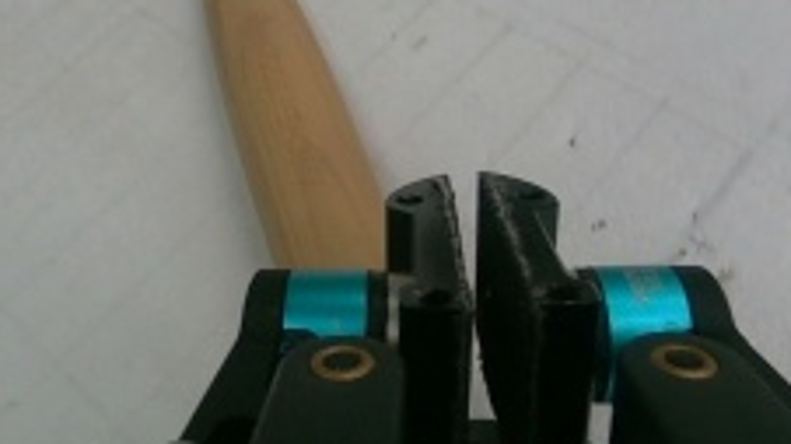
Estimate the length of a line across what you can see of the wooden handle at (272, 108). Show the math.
Physical size ≈ 2.3 cm
Endpoints: (231, 122), (337, 87)
Size in pixels = √((337 − 231)² + (122 − 87)²) = 112 px
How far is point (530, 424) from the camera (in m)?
0.076
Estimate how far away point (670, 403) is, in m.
0.062
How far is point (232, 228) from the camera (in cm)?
15.5
